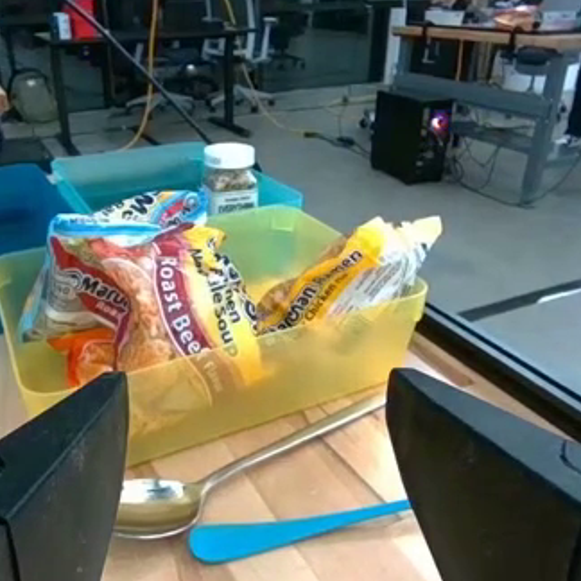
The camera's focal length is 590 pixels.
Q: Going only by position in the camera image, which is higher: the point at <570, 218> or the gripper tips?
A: The point at <570, 218>.
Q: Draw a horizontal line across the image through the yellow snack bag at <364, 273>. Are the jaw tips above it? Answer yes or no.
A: No.
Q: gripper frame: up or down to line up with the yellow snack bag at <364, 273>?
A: down
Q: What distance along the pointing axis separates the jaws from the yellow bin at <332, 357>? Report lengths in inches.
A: 8.5
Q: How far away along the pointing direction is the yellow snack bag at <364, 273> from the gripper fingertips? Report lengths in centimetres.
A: 21.9
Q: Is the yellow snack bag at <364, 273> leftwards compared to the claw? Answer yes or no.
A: No.
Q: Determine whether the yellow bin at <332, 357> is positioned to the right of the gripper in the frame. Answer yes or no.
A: Yes.
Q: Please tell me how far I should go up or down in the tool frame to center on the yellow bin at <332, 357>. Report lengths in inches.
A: down: 3.8
